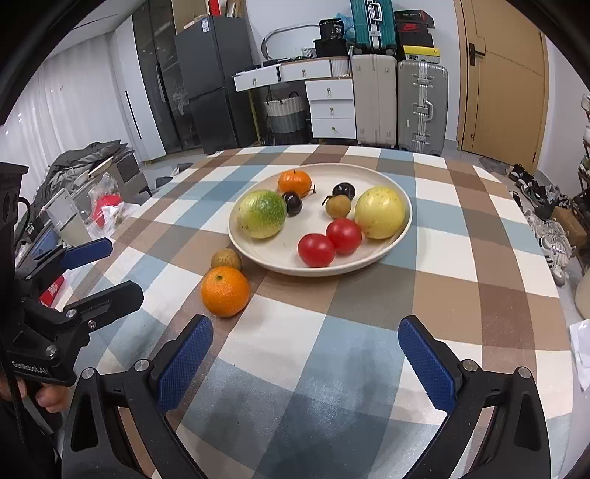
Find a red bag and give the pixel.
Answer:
[107, 206]

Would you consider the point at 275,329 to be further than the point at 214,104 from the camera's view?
No

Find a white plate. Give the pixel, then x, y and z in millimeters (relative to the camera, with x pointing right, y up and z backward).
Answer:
(332, 271), at (22, -14, -190)

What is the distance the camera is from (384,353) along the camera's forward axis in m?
0.16

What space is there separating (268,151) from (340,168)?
0.855 ft

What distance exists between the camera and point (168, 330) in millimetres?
194

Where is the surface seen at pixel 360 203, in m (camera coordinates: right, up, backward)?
(0.056, 0.053, -0.226)

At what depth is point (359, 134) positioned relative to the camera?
1.69 metres

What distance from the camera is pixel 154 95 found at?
197.0 cm

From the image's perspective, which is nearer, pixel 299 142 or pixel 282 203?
pixel 282 203

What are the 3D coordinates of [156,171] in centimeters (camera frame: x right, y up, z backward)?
(-203.7, 113.4, -243.4)

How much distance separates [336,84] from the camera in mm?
1426

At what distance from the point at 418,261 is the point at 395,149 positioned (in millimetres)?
1808

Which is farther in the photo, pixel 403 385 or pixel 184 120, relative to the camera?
pixel 184 120

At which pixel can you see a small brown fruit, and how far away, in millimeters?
(226, 259), 217 millimeters

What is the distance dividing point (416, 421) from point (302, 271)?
0.15 m

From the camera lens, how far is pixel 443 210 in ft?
0.90

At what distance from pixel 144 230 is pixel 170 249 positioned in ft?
0.40

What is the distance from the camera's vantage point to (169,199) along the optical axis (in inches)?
16.39

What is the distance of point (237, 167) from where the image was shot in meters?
0.46
